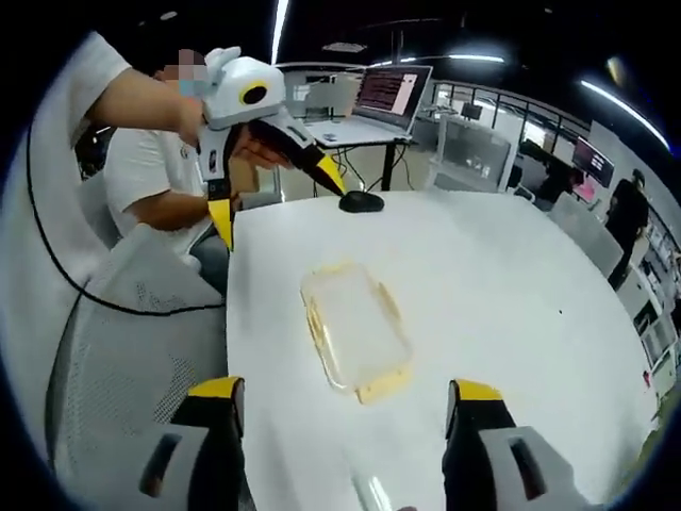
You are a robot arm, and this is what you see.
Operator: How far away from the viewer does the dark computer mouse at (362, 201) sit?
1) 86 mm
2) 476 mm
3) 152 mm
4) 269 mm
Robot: 2
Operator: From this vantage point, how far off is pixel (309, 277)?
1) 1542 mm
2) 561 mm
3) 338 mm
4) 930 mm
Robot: 3
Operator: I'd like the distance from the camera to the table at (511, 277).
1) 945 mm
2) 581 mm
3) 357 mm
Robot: 3
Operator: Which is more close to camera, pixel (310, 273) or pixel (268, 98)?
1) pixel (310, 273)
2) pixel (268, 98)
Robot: 2
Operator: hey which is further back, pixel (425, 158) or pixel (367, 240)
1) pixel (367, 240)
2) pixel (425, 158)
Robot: 2
